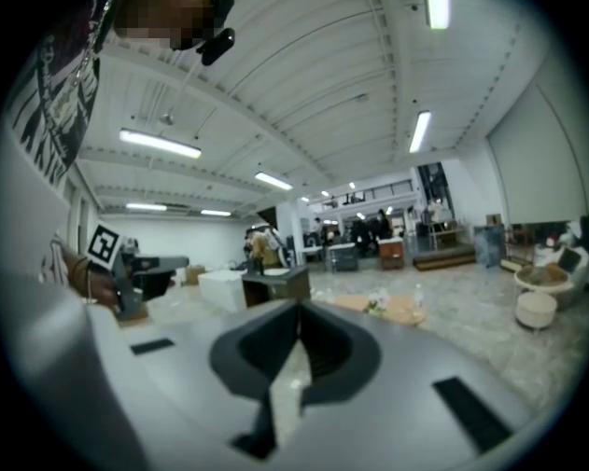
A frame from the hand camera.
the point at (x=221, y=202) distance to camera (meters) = 4.84
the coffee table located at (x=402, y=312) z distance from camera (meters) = 0.81
